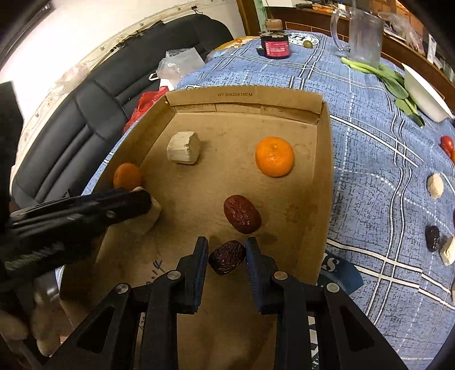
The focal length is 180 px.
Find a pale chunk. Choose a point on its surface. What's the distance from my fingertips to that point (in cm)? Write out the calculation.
Where the fingertips would meet: at (226, 244), depth ≈ 12.9 cm
Pale chunk: at (183, 147), depth ≈ 14.9 cm
Forward = object depth - fingertip depth = 14.9 - 12.9 = 2.0 cm
Right of the fingertips ≈ -3.8 cm
Down from the fingertips ≈ -8.0 cm
Total distance = √(forward² + right² + down²) = √(2.0² + (-3.8)² + (-8.0)²) = 9.1 cm
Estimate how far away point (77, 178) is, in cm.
72.0
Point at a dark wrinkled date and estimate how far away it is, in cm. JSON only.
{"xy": [226, 257], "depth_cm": 11.3}
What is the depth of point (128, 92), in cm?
70.4
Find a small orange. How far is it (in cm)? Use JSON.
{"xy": [274, 156], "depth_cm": 12.9}
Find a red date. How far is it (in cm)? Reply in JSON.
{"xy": [241, 213], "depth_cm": 12.2}
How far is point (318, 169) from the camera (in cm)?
12.9
